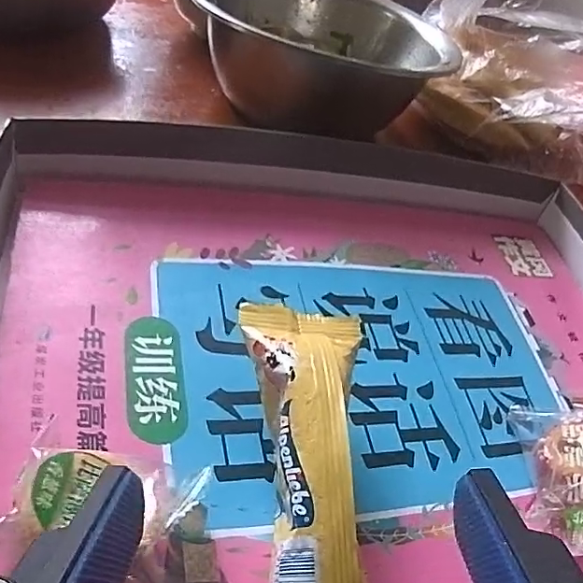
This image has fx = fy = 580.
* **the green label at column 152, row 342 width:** 2.0 cm
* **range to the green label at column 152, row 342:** 19.9 cm
